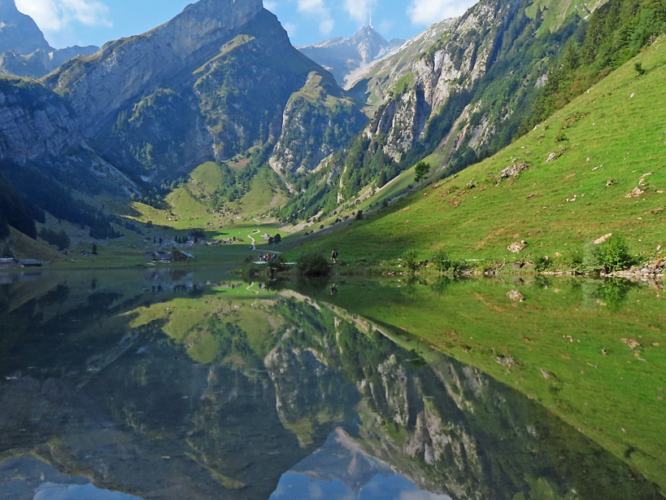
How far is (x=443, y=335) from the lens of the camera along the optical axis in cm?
2309

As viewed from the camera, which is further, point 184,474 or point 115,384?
point 115,384

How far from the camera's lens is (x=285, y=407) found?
1384 centimetres

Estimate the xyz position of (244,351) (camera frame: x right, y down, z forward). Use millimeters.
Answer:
(-3571, 4292, 22416)

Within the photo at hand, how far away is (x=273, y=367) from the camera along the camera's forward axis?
62.3 ft

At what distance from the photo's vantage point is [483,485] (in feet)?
27.7

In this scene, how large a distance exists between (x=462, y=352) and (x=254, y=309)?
22550 mm

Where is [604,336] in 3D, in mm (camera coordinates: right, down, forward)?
(11117, 3556, 19979)

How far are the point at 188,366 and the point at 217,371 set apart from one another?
1.66 m

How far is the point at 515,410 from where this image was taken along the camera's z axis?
11865 mm

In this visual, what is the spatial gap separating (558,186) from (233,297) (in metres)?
50.3

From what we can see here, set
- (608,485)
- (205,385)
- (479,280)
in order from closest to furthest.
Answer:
(608,485)
(205,385)
(479,280)

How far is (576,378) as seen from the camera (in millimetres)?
14405

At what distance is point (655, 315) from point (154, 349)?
23.6 m

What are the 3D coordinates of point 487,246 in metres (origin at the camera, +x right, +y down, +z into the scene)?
(21.35, -0.40, 69.78)

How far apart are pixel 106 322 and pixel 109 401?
19.1 meters

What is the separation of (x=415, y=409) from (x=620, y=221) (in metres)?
54.5

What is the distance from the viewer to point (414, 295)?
1745 inches

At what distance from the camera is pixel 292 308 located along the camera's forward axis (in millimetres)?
39432

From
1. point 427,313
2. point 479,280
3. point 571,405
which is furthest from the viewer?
point 479,280

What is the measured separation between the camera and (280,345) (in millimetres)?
23326

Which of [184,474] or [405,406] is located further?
[405,406]

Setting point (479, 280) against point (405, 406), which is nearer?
point (405, 406)
